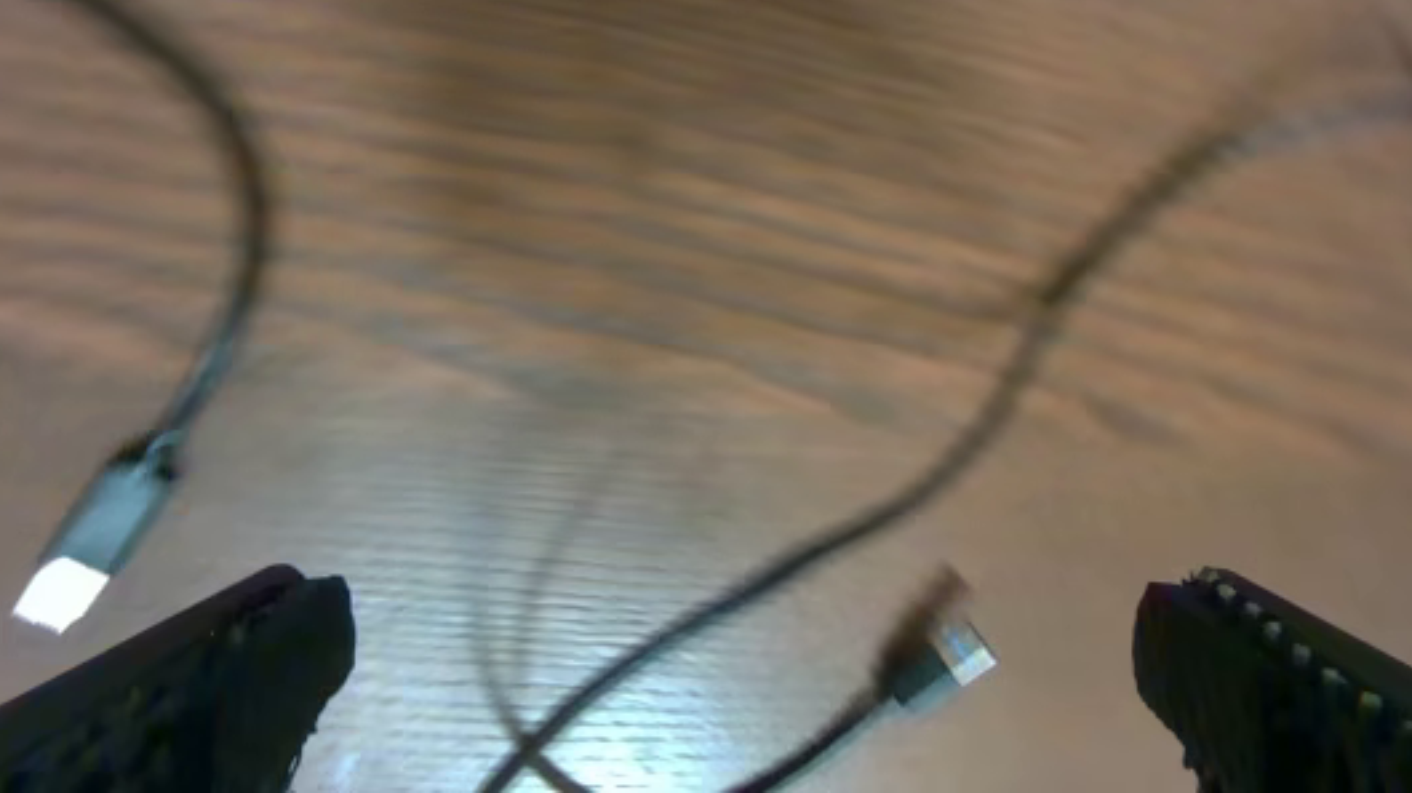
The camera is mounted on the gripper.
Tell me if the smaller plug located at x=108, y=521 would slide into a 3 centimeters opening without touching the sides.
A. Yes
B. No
A

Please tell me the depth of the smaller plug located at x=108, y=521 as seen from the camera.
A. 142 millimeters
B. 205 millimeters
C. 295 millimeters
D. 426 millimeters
B

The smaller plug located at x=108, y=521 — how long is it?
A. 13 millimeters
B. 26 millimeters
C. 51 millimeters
C

